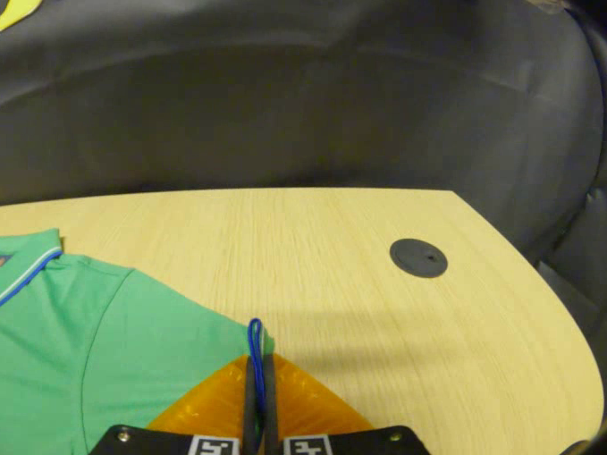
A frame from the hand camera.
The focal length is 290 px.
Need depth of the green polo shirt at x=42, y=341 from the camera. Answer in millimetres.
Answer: Roughly 113 millimetres.
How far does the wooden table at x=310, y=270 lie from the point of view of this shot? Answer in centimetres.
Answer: Roughly 20.4 centimetres.
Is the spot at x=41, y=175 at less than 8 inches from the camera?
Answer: No.
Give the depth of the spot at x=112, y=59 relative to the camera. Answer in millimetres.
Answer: Roughly 206 millimetres.
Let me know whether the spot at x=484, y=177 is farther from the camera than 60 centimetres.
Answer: No.
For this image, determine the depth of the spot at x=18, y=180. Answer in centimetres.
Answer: Roughly 25.7 centimetres.
